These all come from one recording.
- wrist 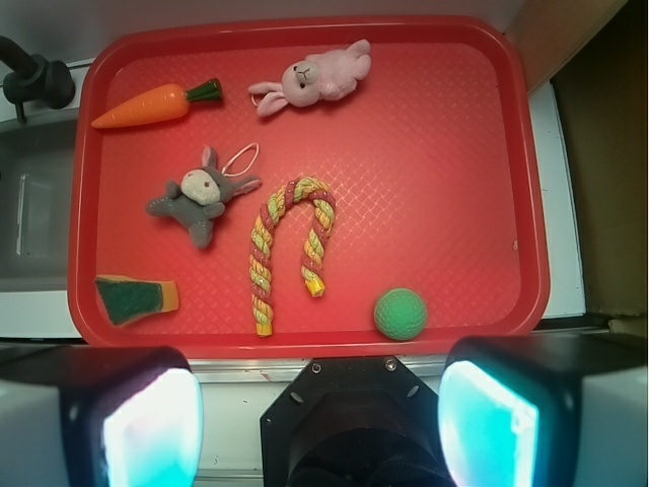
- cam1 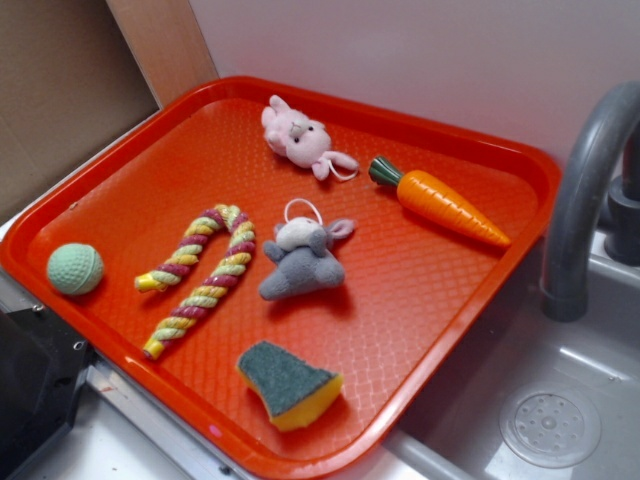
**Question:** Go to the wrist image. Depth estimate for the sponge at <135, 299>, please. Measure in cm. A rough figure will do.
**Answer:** 26

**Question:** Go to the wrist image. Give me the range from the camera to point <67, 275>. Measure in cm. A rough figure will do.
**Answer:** 30

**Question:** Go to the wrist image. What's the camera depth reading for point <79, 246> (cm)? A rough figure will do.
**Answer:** 29

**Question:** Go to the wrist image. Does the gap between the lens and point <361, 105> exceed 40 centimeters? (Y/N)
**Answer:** N

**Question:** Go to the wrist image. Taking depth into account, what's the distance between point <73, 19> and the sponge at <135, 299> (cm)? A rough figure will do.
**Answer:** 27

